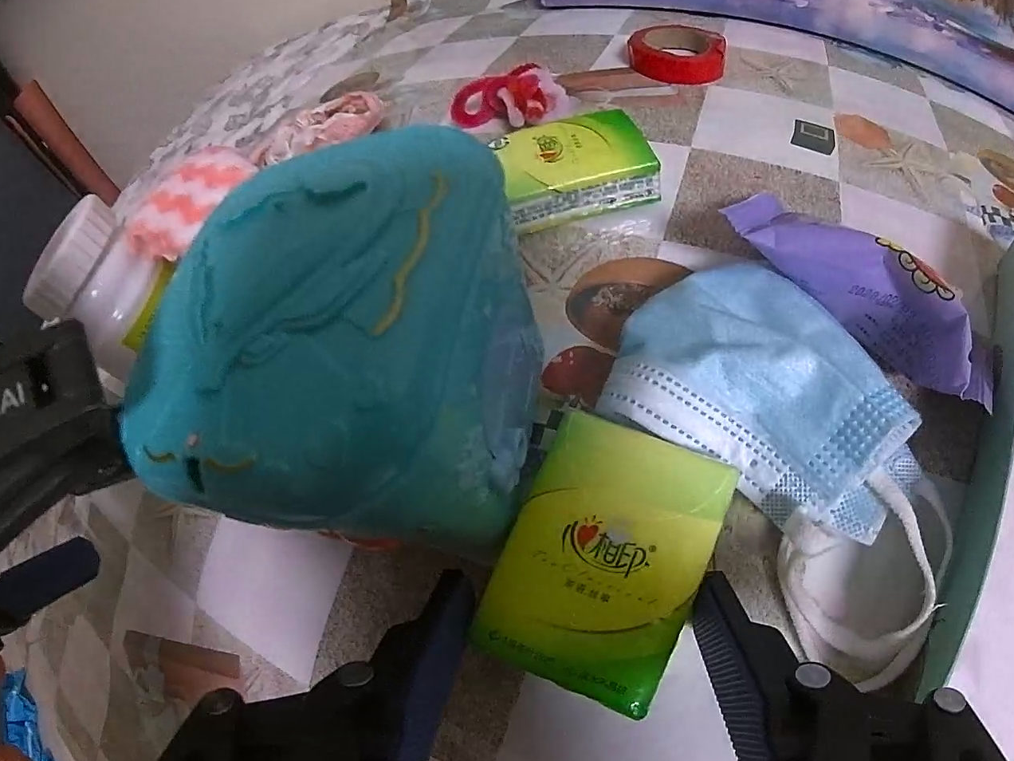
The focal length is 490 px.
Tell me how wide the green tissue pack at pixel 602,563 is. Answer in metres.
about 0.04 metres
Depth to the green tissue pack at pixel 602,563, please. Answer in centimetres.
about 11 centimetres
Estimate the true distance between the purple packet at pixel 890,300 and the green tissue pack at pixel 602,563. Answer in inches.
about 4 inches
